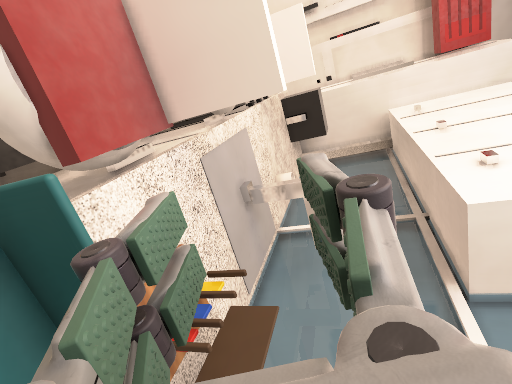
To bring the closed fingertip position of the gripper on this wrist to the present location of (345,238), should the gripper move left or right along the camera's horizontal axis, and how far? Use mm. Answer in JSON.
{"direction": "right", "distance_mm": 24}

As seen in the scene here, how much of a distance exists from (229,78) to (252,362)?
61.9 centimetres

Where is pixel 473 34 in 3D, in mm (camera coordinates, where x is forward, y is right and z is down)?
(1966, 1517, -1098)

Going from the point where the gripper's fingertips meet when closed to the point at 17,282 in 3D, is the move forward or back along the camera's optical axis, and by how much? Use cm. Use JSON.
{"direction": "forward", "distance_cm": 9.1}

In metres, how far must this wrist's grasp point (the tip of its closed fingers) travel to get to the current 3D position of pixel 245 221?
0.95

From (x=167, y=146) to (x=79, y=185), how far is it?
1.113 ft

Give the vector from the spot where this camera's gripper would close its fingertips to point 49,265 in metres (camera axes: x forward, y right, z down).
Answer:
(0.076, -0.146, 0.033)

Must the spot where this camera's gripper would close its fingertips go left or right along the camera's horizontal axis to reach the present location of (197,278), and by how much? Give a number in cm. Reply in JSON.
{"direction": "left", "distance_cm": 2.5}

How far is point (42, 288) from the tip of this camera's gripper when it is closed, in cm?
19.5

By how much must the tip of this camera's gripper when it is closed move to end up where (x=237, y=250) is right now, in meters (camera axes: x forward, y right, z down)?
(0.845, -0.060, 0.182)

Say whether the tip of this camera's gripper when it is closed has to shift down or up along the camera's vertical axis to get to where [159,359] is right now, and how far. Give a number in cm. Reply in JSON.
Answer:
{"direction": "down", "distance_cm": 3.5}

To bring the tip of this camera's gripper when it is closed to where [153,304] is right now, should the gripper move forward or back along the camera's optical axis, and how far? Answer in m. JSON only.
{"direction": "back", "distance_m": 0.019}

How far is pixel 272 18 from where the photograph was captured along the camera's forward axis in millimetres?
1276

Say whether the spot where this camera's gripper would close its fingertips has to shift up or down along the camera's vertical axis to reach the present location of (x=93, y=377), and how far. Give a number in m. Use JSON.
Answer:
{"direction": "down", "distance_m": 0.017}

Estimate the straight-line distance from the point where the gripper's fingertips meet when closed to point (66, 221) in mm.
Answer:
127

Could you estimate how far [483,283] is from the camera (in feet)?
2.54

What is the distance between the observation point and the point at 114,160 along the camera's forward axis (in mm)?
670

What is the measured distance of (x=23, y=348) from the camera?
0.22 meters

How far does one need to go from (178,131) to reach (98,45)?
954 millimetres

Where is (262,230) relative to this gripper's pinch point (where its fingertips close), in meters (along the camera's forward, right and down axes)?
(1.093, 0.032, 0.147)
